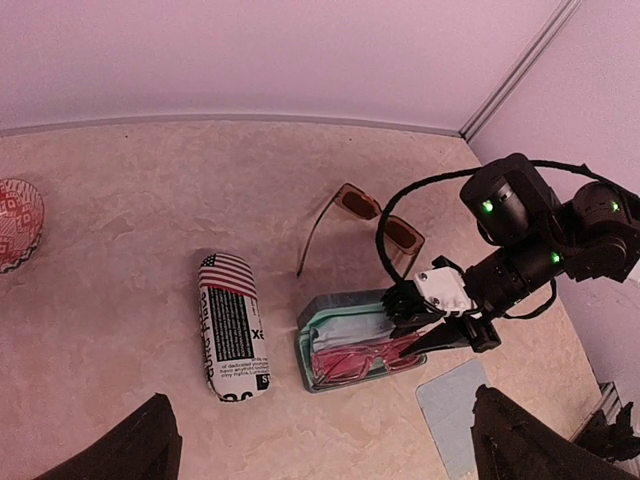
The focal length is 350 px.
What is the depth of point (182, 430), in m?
0.293
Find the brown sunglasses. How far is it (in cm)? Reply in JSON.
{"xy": [403, 234], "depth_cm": 50.9}
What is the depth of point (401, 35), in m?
0.551
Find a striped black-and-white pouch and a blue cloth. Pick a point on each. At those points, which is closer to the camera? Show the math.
Striped black-and-white pouch: pixel (232, 324), depth ≈ 33.4 cm
Blue cloth: pixel (465, 401), depth ≈ 42.3 cm
Comparison: 33.4 < 42.3
Answer: striped black-and-white pouch
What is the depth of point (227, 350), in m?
0.319
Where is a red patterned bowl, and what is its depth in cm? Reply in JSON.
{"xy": [15, 223], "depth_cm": 31.1}
